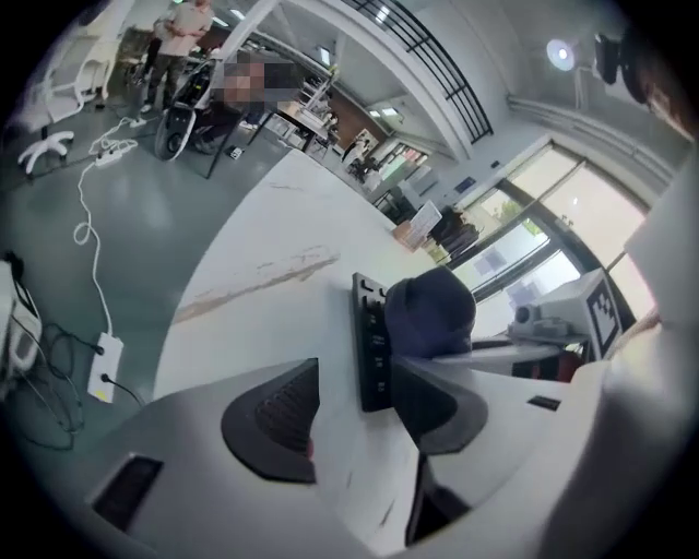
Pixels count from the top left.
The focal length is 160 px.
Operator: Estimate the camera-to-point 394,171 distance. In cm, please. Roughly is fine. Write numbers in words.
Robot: Four hundred twenty-three centimetres
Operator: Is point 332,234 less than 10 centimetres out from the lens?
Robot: No
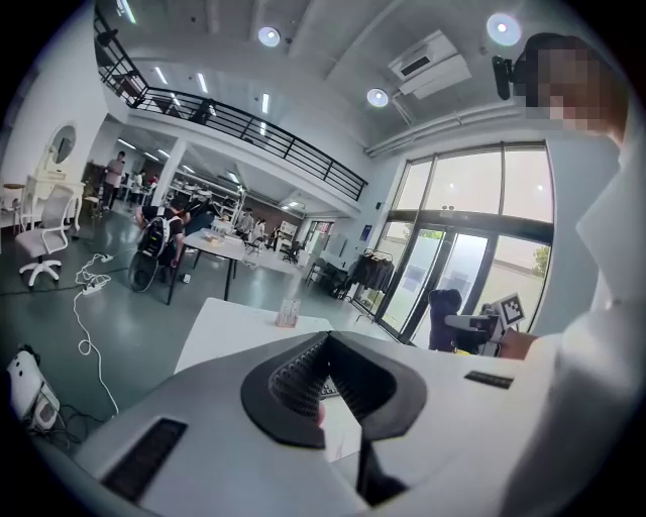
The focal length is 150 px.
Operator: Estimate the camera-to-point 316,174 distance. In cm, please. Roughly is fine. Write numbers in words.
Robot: Four hundred seventeen centimetres
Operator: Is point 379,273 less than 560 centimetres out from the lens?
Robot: Yes
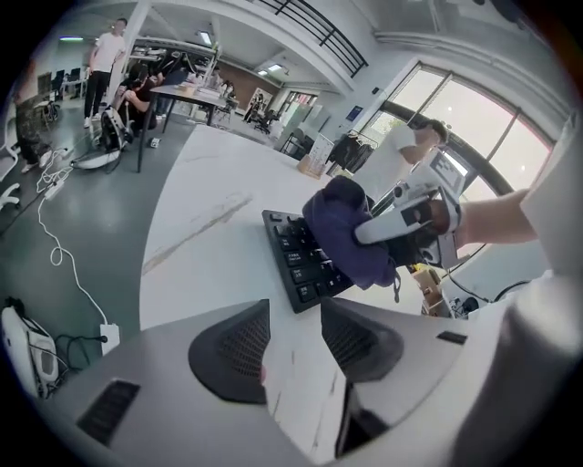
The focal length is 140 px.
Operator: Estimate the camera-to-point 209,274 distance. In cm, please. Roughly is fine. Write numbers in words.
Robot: Eleven centimetres
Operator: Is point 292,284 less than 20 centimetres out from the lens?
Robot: Yes
